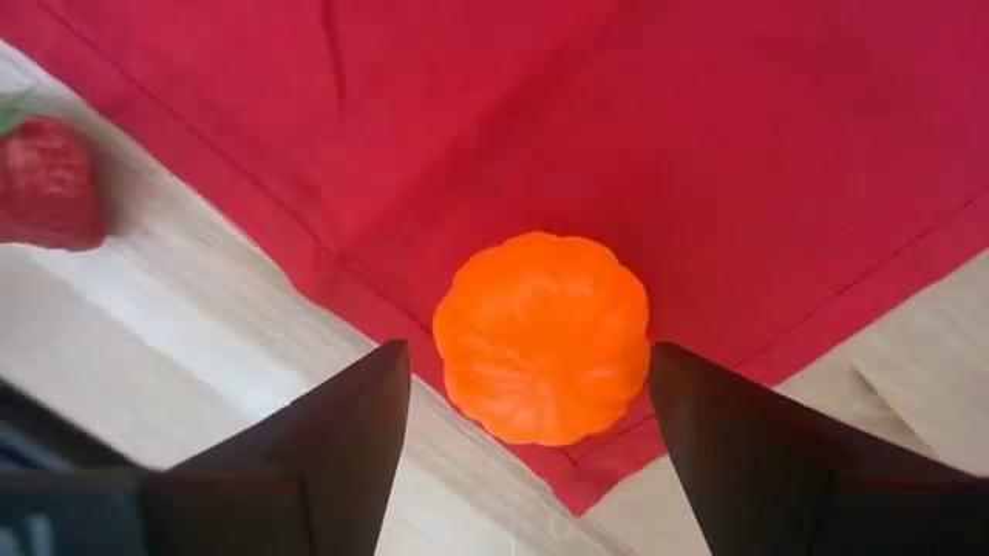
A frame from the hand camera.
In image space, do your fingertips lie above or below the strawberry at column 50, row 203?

below

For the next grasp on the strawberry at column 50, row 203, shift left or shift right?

left

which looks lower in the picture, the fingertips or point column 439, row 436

point column 439, row 436

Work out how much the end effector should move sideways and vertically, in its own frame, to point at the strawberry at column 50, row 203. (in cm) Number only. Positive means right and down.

(-11.4, -3.1)

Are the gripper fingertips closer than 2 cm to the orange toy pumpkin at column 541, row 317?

yes

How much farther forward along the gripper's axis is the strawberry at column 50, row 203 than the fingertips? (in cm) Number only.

1.8

